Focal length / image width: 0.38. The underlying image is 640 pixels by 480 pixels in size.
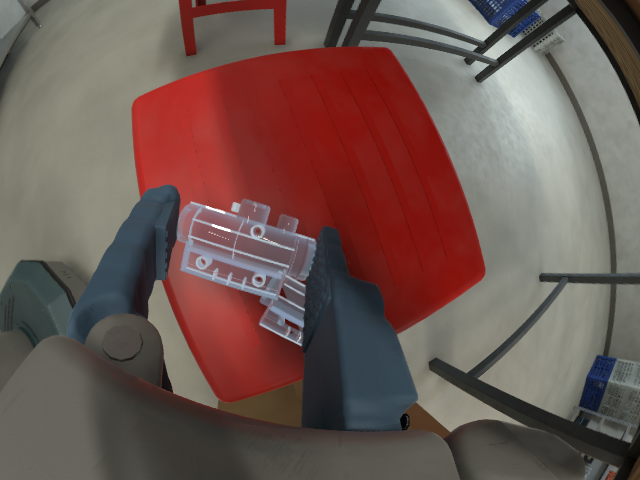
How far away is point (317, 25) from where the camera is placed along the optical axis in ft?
2.283

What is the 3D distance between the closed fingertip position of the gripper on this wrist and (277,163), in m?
0.073

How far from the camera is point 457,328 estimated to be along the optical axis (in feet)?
2.354

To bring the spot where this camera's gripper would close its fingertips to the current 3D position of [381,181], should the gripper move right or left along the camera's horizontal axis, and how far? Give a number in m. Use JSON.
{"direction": "right", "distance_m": 0.054}

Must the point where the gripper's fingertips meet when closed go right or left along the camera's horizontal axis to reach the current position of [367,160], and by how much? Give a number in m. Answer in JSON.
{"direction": "right", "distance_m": 0.043}

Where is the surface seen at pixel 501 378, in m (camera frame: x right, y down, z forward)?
(0.852, 0.650, 0.771)

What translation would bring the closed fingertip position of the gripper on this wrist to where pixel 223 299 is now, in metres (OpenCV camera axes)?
(-0.064, 0.037, 0.013)

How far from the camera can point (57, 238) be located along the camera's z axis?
1.483 ft

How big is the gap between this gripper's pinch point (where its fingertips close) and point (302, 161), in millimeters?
72

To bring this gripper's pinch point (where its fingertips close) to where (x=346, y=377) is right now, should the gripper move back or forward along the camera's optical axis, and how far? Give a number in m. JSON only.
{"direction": "back", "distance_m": 0.098}

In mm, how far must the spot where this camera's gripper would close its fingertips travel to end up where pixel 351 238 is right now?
45

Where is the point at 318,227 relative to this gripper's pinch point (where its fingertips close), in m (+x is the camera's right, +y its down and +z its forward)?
(0.003, -0.014, 0.031)

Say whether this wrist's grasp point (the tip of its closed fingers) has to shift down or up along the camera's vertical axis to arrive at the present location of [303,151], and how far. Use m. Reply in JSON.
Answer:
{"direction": "up", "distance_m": 0.073}

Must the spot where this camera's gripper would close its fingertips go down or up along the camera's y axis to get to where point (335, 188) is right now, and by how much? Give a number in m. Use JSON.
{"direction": "up", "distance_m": 0.044}

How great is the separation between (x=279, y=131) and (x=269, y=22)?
3.009 ft

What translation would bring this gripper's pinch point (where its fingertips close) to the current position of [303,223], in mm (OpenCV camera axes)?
(-8, -17, 28)

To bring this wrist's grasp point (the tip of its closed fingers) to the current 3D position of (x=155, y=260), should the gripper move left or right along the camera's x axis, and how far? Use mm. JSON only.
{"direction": "left", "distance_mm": 66}

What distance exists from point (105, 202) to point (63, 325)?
1.223 ft

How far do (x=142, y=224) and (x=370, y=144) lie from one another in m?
0.176

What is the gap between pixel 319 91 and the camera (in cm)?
18.3
